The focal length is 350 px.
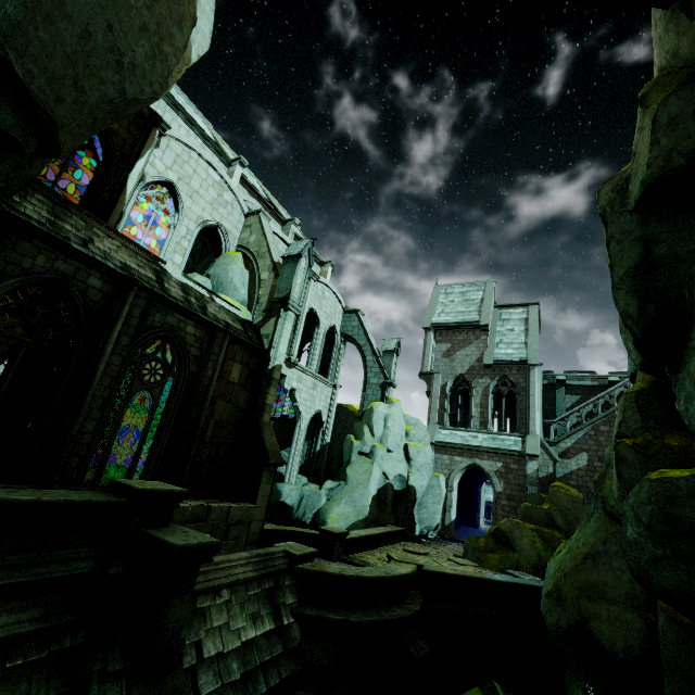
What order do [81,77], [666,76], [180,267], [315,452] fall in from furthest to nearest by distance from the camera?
[315,452], [180,267], [666,76], [81,77]

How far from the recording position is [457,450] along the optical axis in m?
25.2

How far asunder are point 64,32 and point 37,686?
396 inches

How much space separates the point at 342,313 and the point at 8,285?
22.2 m

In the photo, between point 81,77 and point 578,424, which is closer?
point 81,77

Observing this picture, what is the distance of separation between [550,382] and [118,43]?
3020cm

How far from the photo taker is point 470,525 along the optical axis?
32719mm

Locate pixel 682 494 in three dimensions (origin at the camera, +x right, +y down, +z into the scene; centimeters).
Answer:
(426, 187, 441)

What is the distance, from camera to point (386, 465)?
21562 mm

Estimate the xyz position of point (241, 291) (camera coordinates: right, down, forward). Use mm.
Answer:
(-5027, -2655, 16500)

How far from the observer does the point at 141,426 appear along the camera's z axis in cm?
1222

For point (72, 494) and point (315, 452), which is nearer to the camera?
point (72, 494)

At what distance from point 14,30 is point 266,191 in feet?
88.6

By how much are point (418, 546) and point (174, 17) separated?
912 inches

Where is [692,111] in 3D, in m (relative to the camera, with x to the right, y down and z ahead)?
(6.70, -4.59, 6.75)

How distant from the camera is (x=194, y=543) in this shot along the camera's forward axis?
5555 mm

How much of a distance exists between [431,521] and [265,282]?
57.2 feet

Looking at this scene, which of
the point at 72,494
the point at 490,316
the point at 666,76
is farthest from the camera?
the point at 490,316

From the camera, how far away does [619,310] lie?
7.90m

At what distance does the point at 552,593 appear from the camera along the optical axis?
970cm

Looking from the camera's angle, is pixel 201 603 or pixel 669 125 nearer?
pixel 201 603

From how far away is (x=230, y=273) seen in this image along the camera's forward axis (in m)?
16.7

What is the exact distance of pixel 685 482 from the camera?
442 centimetres
